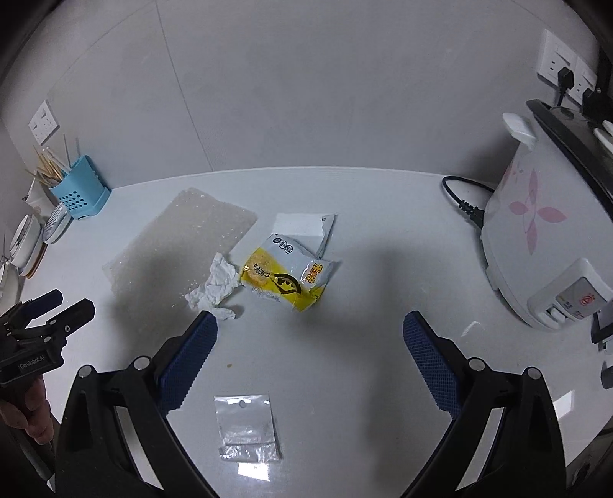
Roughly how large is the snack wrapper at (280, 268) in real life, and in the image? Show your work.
True size ≈ 9.0 cm
Opposite edges: (253, 252), (321, 294)
Apparent size = √((321 − 253)² + (294 − 252)²) = 80 px
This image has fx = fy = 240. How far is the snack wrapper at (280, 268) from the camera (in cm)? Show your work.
Distance = focal length × true size ÷ apparent size = 240 × 9.0 ÷ 80 = 27.0 cm
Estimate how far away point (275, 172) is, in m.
0.371
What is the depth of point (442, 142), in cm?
29.3
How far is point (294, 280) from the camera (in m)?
0.240
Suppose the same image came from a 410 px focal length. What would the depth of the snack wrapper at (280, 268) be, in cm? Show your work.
Distance = focal length × true size ÷ apparent size = 410 × 9.0 ÷ 80 = 46.1 cm
